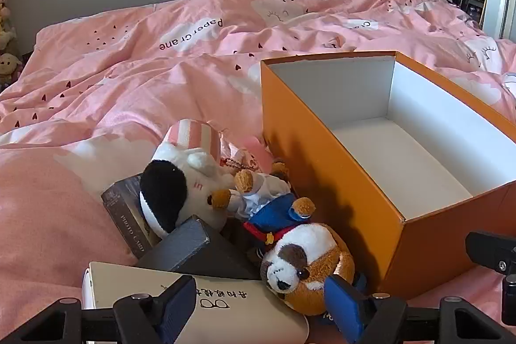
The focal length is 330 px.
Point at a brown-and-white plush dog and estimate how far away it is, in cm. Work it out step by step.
Position in the image: (296, 270)
Edge pixels: (280, 298), (338, 236)
Size in the image = sqrt((338 - 280)^2 + (298 - 236)^2) = 85 px
Physical size ≈ 6.0 cm
Depth = focal length * physical size / size in the image = 330 * 6.0 / 85 = 23.3 cm
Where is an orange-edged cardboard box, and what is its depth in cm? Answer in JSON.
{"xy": [401, 160], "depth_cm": 41.7}
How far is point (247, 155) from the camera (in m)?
0.355
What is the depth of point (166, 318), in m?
0.097
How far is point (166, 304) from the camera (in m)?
0.101
